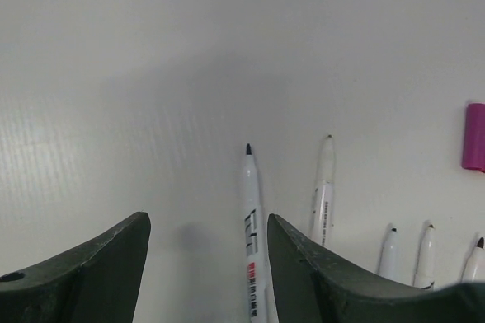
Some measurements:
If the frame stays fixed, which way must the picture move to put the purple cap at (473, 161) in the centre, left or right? Left
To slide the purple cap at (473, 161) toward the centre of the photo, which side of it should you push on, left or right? Right
